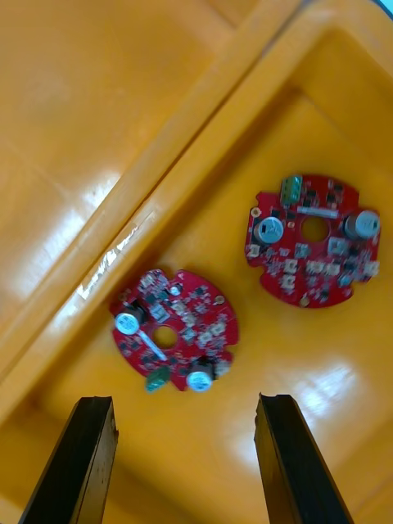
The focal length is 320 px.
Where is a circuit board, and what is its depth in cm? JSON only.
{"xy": [274, 235], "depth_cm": 20.2}
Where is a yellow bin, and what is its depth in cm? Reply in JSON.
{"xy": [196, 113], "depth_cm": 15.4}
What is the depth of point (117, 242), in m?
0.165
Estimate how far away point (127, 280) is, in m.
0.227
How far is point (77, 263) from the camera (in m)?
0.167
